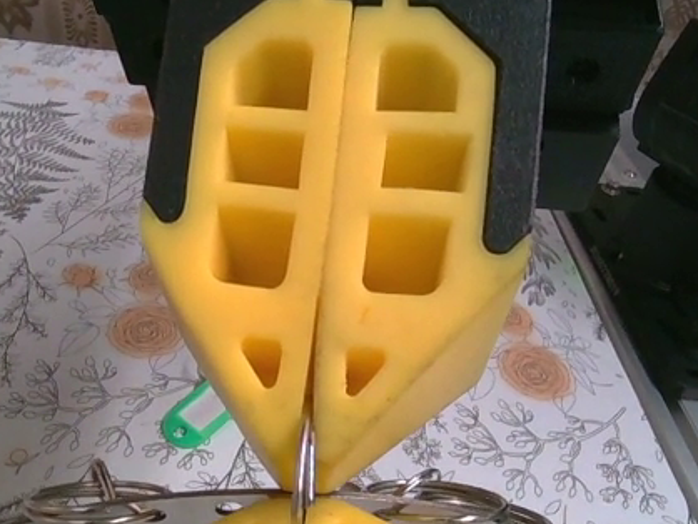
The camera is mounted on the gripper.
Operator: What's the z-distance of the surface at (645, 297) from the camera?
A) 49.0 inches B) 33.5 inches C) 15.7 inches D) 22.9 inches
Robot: C
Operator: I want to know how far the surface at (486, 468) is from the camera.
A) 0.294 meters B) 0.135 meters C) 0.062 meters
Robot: A
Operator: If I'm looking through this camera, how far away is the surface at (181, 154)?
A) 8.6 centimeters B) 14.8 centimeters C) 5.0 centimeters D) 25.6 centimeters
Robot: A
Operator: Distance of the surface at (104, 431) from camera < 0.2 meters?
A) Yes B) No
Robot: B
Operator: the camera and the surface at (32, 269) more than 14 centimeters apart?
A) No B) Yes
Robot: B
